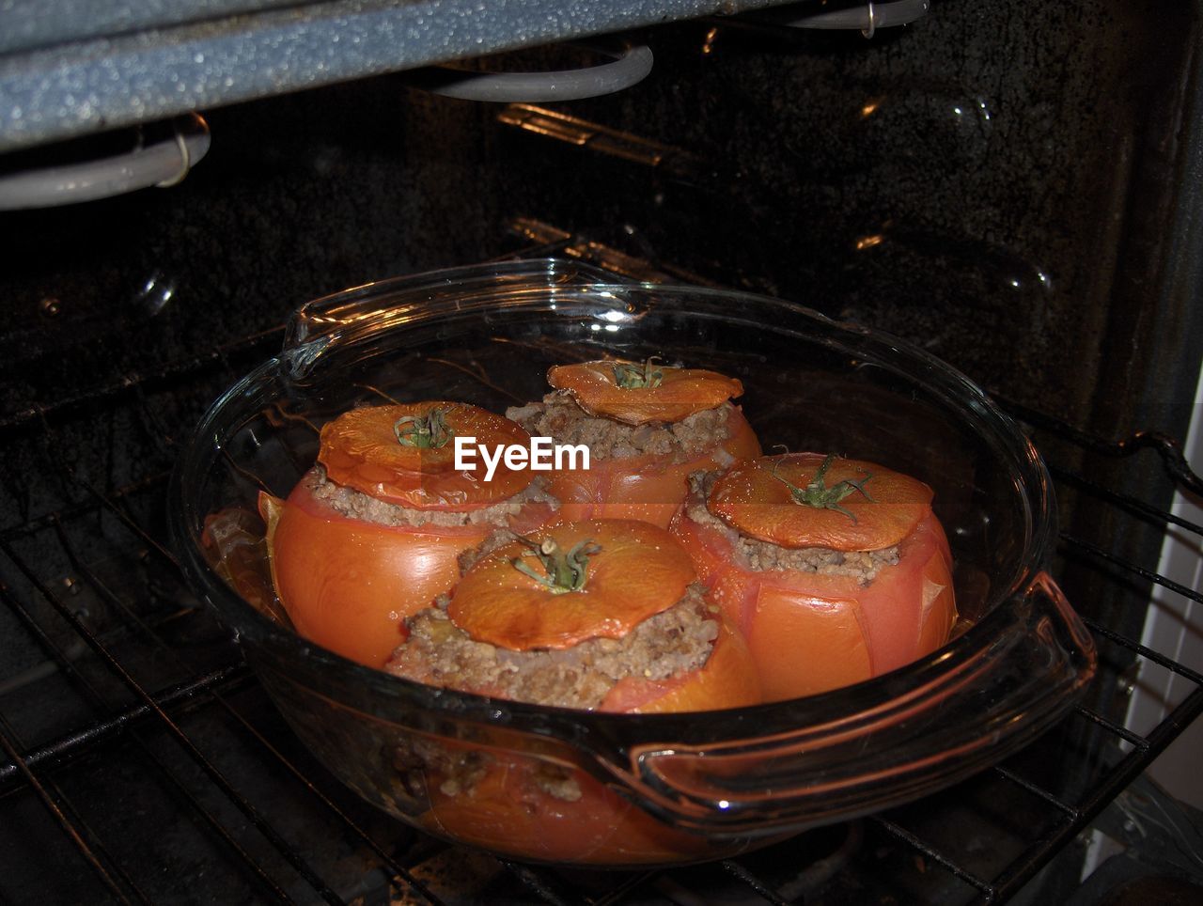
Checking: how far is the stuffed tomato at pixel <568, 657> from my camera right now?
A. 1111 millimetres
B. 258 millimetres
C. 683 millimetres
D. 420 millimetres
D. 420 millimetres

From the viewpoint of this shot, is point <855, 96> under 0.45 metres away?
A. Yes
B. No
B. No

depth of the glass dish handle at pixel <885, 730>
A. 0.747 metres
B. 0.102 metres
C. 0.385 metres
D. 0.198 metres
C. 0.385 metres

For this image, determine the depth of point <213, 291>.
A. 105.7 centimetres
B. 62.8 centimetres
B. 62.8 centimetres

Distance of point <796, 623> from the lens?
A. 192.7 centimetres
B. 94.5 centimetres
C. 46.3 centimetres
C. 46.3 centimetres

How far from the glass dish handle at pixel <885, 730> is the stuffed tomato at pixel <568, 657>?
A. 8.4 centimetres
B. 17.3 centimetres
A. 8.4 centimetres

